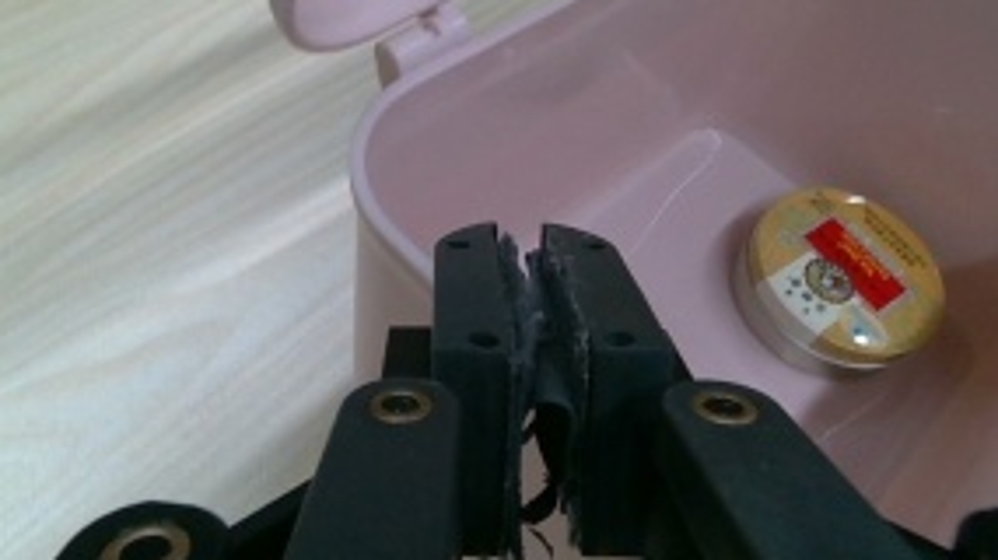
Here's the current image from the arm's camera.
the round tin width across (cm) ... 6.5
